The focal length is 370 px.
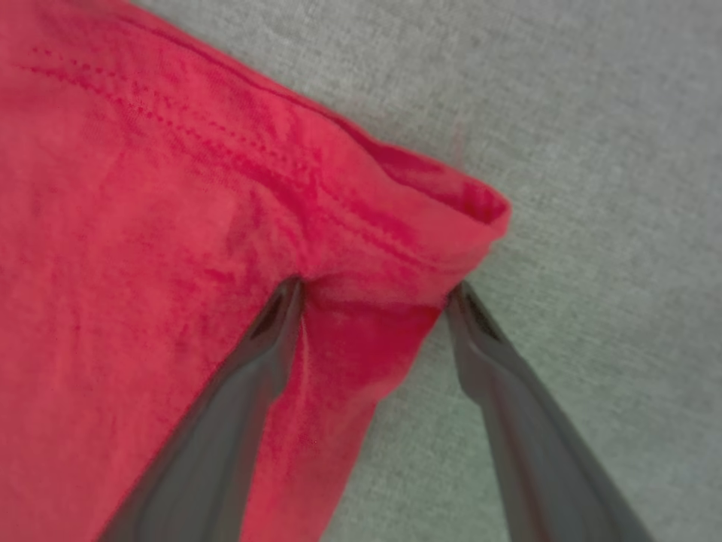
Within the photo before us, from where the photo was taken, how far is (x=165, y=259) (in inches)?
4.19

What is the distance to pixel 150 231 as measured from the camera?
0.345ft

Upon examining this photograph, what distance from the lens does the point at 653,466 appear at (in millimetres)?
99

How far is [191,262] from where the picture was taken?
0.347ft

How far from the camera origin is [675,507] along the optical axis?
0.329 ft

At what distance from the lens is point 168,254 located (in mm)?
106

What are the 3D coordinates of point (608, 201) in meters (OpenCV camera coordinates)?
(0.061, -0.017, 0.088)

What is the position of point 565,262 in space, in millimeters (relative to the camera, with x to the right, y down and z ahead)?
(52, -2, 92)

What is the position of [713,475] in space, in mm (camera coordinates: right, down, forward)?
(102, 59, 98)

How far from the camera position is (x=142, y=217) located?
0.344 ft

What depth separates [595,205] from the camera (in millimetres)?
88

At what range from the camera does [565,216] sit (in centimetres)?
9.0
